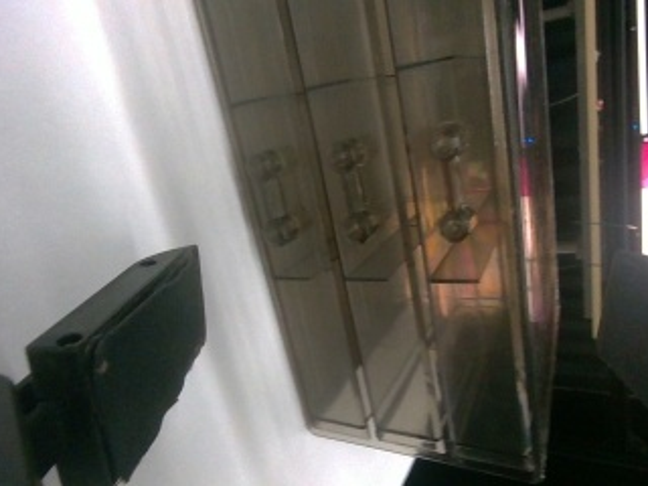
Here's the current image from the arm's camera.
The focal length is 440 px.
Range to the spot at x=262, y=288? 18.7 cm
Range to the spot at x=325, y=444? 22.3 cm
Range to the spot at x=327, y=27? 14.0 cm
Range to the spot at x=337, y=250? 16.7 cm
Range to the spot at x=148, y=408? 7.4 cm
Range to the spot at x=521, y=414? 15.6 cm
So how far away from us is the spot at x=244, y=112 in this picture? 16.6 cm
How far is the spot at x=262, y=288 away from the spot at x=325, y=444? 9.4 cm
